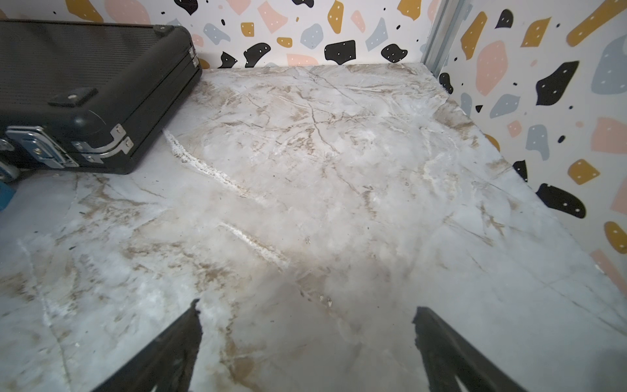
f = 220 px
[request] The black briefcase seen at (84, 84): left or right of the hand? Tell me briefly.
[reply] Going by the photo, left.
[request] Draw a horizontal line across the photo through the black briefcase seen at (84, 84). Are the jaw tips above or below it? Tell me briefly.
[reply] In the photo, the jaw tips are below the black briefcase seen at (84, 84).
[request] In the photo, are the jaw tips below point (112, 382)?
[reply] No.
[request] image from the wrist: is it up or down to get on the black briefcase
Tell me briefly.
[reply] Shift up, then it points at the black briefcase.
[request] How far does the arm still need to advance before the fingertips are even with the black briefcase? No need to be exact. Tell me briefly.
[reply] Roughly 16 centimeters.
